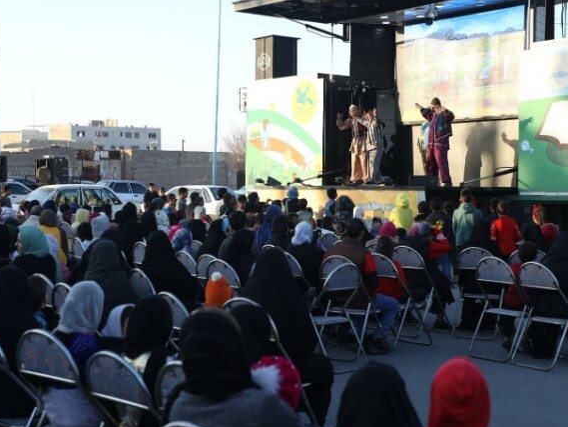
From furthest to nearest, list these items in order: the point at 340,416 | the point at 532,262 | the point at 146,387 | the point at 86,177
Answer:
the point at 86,177, the point at 532,262, the point at 146,387, the point at 340,416

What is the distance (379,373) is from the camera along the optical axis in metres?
2.60

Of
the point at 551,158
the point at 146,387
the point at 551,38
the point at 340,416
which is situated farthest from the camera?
the point at 551,38

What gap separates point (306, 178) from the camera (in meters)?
20.9

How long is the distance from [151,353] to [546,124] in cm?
1252

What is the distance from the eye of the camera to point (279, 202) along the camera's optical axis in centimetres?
1644

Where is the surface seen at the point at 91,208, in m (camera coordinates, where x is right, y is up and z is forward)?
(-4.01, 0.10, 17.61)

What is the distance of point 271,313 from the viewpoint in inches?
212

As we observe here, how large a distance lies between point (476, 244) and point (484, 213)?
8.05 meters

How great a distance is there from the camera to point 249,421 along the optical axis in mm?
3050

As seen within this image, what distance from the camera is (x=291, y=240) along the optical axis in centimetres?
846

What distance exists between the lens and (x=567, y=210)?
1532 centimetres

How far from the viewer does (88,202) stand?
1990 centimetres

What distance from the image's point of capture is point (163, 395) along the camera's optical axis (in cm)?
368

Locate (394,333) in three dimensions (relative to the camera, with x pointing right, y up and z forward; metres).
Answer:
(1.14, -1.23, 8.70)

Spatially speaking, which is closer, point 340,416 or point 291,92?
point 340,416

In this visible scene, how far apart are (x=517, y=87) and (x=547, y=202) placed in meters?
3.20

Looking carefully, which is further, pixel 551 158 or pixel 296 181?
pixel 296 181

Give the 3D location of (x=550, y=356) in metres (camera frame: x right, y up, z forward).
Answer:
(2.48, -1.33, 7.89)

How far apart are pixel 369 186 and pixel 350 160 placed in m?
2.95

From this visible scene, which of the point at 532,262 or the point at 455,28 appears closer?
the point at 532,262

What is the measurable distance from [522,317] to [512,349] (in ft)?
1.00

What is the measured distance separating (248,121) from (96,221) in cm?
1265
